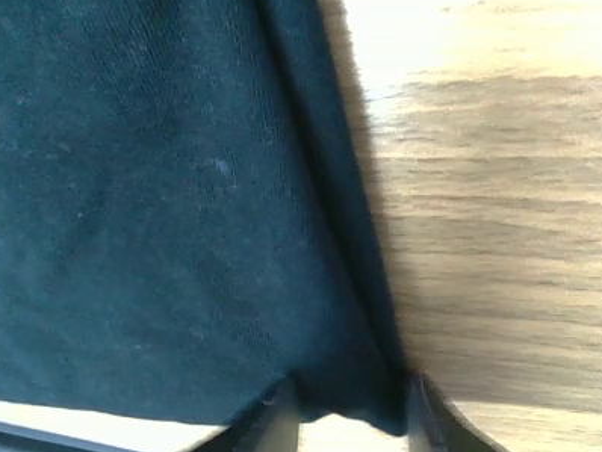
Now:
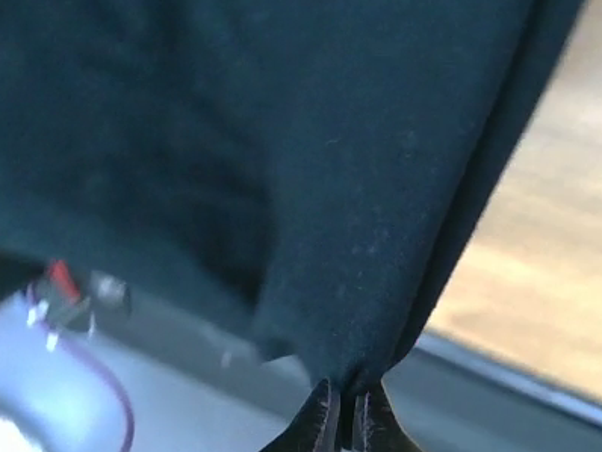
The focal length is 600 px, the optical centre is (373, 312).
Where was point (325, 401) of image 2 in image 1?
on the gripper
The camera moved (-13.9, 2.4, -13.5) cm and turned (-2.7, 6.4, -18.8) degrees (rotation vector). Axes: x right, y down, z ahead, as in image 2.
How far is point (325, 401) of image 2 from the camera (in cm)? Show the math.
Same point in image 1: it moves with the camera, so can't triangulate
Depth: about 12.2 cm
